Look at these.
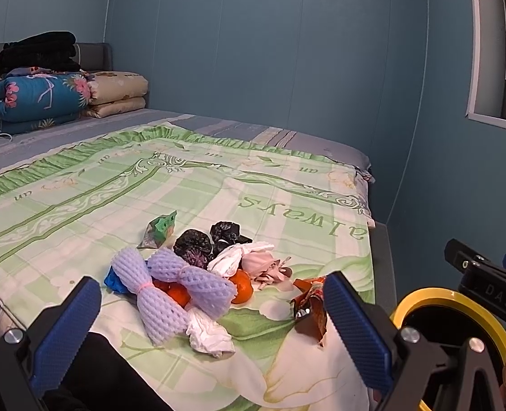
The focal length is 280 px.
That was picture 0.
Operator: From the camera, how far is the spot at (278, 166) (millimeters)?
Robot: Approximately 1006 millimetres.
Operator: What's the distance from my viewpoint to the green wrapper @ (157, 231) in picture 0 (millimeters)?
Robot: Approximately 466 millimetres.
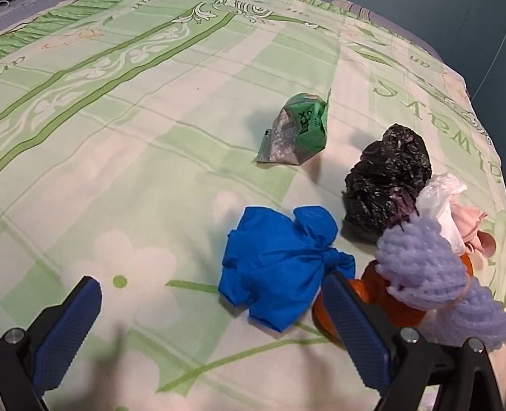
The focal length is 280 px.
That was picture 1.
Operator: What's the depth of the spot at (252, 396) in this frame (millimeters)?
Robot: Approximately 124 millimetres.
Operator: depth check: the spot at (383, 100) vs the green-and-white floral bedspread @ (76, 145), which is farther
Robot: The spot at (383, 100).
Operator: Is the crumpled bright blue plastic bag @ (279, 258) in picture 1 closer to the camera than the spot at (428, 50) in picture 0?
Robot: Yes.
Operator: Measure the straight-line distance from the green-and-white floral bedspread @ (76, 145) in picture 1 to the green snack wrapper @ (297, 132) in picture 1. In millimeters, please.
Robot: Approximately 195 millimetres.
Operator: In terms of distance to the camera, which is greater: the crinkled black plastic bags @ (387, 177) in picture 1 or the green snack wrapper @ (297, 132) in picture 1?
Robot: The green snack wrapper.
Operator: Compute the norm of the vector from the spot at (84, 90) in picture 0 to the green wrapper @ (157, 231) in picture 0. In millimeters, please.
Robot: Approximately 1497 millimetres.
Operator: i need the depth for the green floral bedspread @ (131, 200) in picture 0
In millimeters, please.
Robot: Approximately 656 millimetres.
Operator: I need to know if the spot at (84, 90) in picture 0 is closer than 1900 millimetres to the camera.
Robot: Yes.
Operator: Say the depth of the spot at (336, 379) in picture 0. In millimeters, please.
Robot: Approximately 298 millimetres.
